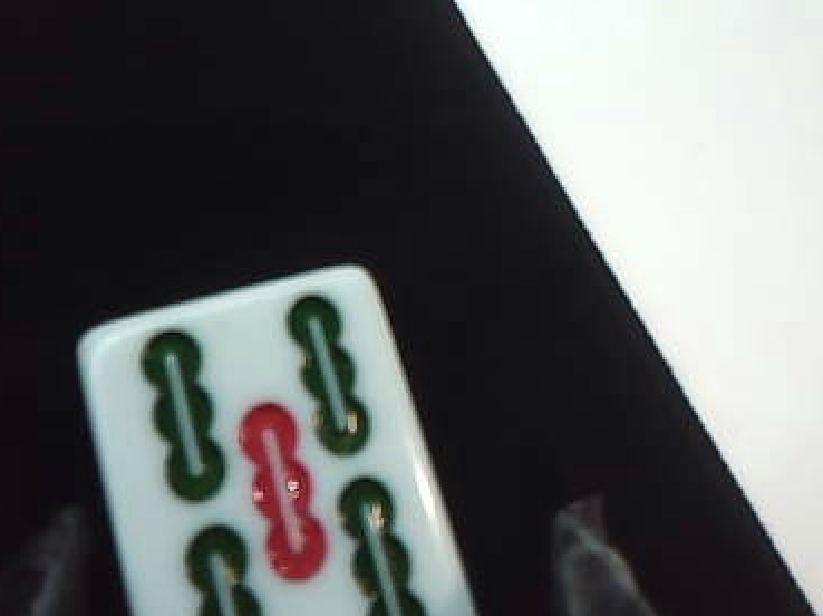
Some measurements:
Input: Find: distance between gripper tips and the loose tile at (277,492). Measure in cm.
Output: 1.1cm
